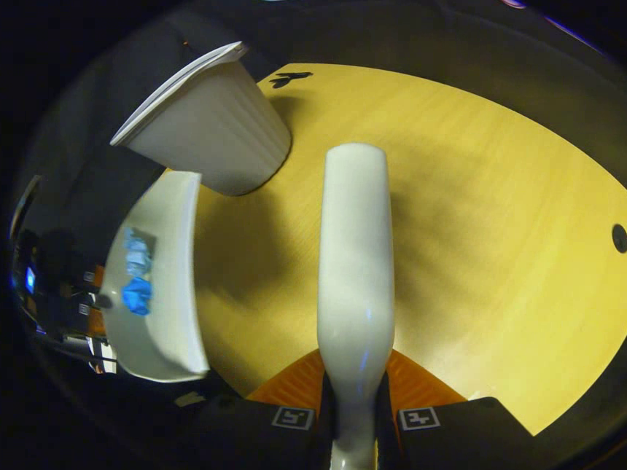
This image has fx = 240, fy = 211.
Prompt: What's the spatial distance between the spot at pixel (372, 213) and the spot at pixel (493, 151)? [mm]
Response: I'd say 293 mm.

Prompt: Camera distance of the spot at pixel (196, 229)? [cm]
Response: Roughly 43.4 cm from the viewpoint.

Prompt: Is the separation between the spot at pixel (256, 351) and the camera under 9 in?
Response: No.

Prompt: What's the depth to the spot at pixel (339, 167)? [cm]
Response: The camera is 11.6 cm from the spot at pixel (339, 167).

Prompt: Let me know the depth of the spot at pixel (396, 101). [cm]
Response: 33.3 cm, roughly.

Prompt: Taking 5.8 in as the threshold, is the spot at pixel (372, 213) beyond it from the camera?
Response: No.

